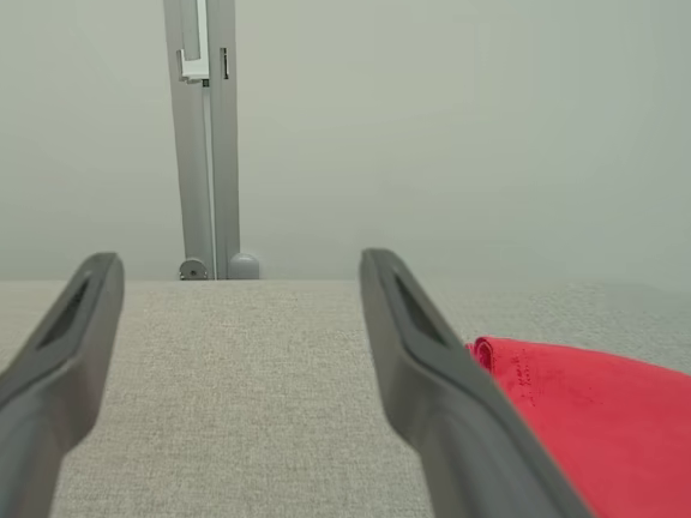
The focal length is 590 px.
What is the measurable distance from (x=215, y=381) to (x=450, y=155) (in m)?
0.47

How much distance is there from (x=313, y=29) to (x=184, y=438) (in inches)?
19.35

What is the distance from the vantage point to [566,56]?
68.5 centimetres

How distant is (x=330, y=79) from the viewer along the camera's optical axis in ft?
2.21

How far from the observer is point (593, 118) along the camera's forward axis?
720 mm

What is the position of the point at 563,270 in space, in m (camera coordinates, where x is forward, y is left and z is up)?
(0.807, -0.265, -0.013)

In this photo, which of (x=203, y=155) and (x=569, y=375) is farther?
(x=203, y=155)

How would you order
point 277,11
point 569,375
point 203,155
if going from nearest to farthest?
point 569,375, point 277,11, point 203,155

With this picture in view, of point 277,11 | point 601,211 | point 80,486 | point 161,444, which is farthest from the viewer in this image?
point 601,211

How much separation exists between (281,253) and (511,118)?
1.026 ft

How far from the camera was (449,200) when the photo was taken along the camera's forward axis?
75.3 cm

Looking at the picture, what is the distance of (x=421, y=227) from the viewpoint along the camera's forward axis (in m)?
0.77

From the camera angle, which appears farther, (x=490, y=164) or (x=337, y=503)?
(x=490, y=164)

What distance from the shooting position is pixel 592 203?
0.77 m

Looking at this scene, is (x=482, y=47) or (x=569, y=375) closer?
(x=569, y=375)

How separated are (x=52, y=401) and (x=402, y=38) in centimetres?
64.7

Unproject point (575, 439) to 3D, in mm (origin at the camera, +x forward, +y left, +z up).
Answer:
(296, -101, -80)

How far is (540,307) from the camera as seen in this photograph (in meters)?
0.47

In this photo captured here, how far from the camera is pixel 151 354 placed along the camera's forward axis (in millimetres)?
358

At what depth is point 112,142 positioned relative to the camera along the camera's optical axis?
26.36 inches

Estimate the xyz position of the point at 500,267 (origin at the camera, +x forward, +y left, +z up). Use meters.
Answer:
(0.799, -0.190, -0.010)

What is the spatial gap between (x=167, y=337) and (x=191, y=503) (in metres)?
0.14

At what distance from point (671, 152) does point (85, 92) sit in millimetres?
674
